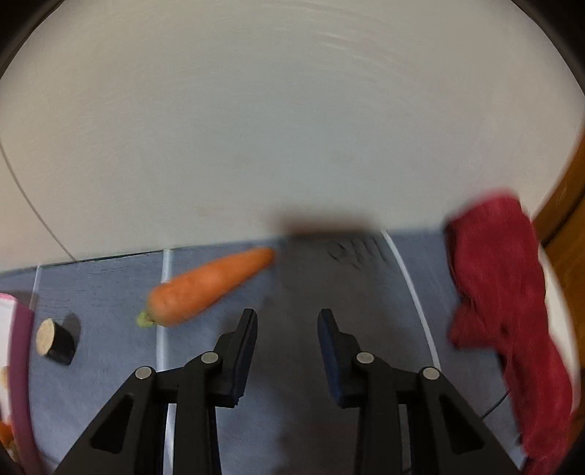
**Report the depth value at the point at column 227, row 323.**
About 6.1 inches.

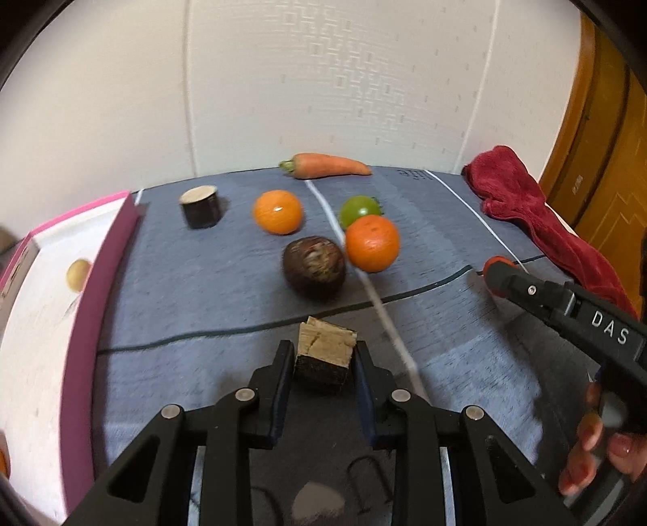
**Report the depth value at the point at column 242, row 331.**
About 5.3 inches.

